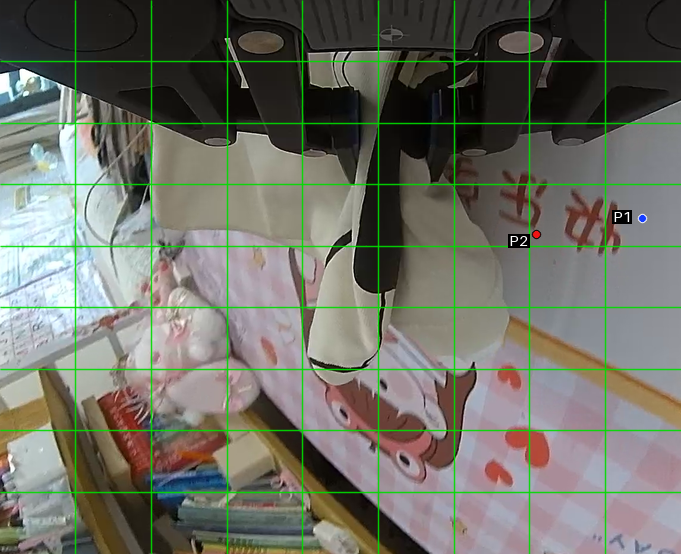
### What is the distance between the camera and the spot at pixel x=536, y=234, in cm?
19.1 cm

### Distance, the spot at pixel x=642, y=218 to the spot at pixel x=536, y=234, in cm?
5.4 cm

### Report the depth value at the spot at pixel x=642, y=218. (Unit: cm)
14.6 cm

